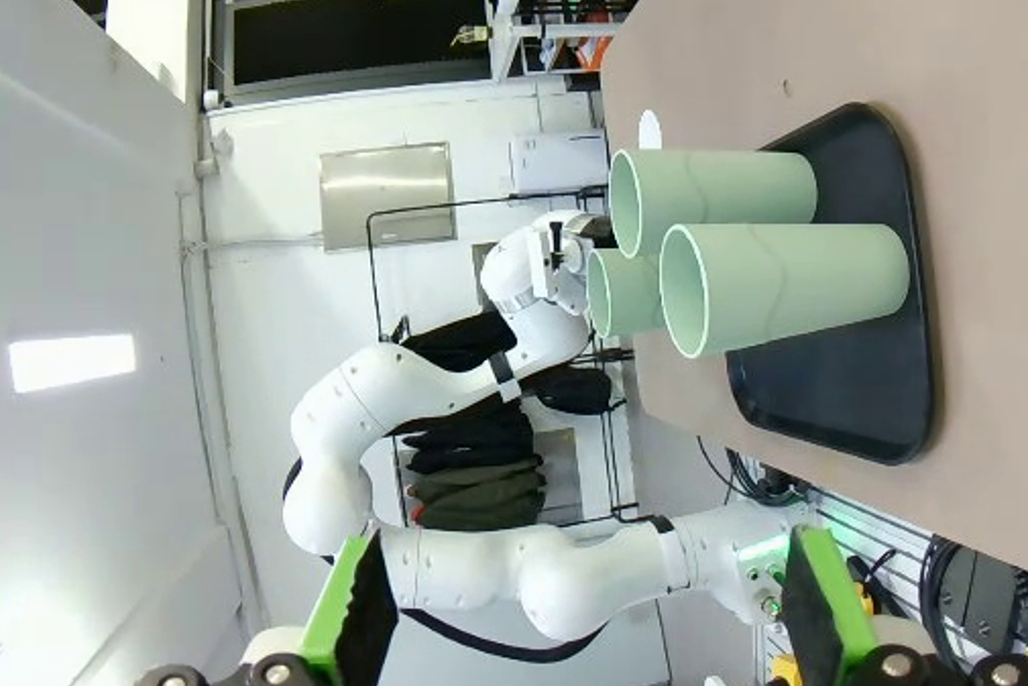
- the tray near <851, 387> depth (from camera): 22.4 in
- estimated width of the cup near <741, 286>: 2.8 in
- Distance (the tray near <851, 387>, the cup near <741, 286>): 7.7 in
